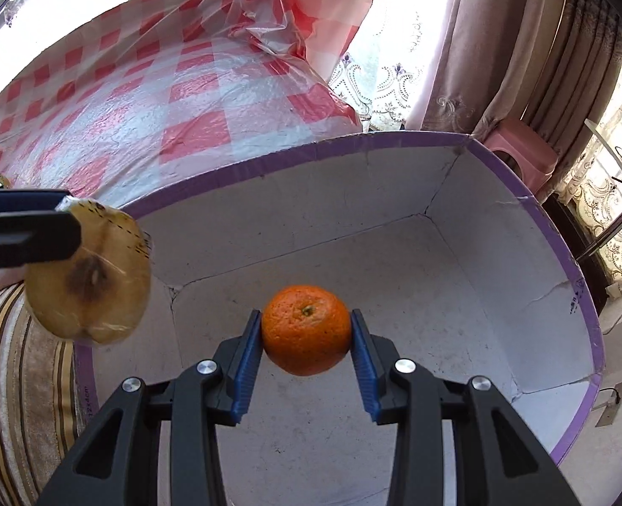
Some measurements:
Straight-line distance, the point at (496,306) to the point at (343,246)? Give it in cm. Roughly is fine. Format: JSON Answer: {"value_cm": 17}
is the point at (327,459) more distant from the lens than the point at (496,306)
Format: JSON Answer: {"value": false}
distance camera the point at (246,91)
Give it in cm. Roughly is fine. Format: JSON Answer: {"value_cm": 21}
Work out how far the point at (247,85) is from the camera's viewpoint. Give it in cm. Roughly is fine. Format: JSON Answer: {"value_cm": 22}
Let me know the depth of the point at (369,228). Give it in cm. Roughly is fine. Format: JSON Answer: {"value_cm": 27}
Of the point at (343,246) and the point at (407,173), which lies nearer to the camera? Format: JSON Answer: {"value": "point at (407,173)"}
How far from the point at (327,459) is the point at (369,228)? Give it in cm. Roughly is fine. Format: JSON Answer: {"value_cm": 22}
